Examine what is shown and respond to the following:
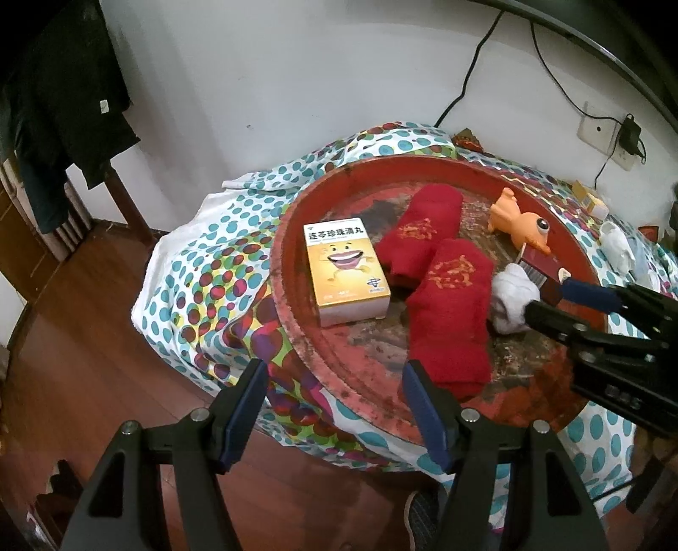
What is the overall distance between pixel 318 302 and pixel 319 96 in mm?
485

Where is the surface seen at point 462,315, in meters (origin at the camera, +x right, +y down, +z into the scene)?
(0.073, 0.013, 0.135)

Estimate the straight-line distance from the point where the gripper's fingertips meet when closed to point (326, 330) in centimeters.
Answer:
6.0

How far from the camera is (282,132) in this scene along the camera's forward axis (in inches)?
20.63

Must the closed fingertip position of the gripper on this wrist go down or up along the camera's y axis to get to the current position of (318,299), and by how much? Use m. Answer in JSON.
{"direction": "up", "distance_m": 0.030}

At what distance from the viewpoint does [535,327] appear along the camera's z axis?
12.7cm

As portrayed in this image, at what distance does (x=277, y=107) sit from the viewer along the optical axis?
0.471 metres

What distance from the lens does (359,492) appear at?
591mm

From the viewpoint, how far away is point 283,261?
0.623ft

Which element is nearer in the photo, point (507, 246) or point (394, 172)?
point (507, 246)

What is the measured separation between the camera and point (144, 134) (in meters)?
0.616

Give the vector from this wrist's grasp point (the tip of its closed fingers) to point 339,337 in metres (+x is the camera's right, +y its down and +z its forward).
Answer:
(0.003, -0.002, 0.056)

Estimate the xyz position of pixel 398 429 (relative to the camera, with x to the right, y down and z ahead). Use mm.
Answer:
(32, 68, 114)

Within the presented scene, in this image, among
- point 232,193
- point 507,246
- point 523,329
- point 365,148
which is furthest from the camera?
point 232,193

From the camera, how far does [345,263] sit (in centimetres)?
18.9

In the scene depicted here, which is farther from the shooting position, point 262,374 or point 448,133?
point 448,133

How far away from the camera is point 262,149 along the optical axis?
57.9 cm

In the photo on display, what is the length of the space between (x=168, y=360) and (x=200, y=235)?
0.849 feet

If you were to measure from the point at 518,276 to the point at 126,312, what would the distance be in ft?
4.722

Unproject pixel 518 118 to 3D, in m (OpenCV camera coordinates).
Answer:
(0.337, -0.319, 0.304)

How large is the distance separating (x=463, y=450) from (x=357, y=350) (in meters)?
0.122

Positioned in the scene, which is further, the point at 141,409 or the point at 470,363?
the point at 141,409

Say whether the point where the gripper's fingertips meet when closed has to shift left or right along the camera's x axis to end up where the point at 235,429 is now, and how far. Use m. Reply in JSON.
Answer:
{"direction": "left", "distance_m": 0.032}

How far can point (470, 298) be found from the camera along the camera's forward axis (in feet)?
0.452

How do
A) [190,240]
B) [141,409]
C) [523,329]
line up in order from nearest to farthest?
[523,329]
[190,240]
[141,409]

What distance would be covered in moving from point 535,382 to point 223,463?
21.2 centimetres

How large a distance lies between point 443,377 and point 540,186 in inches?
16.86
